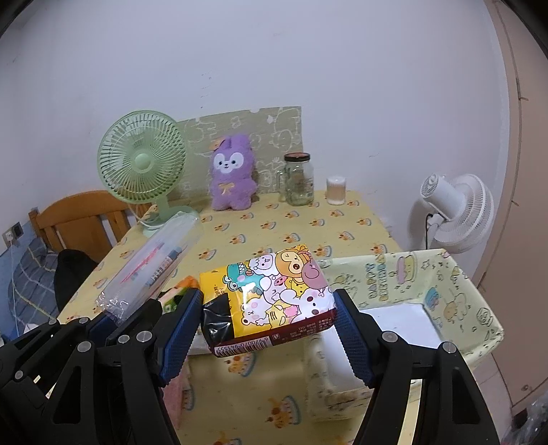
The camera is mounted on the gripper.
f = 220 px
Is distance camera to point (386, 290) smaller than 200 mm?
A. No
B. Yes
A.
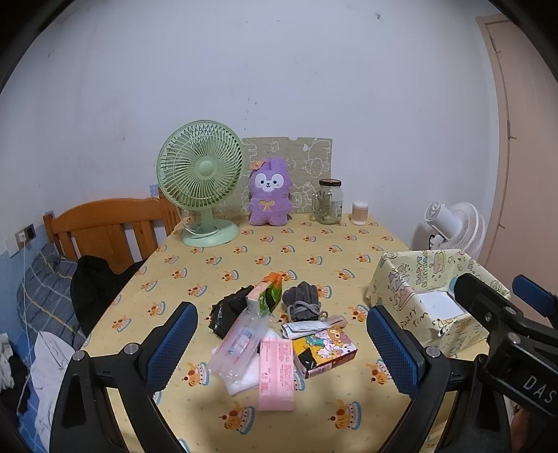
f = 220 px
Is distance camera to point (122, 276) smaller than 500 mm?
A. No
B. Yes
A.
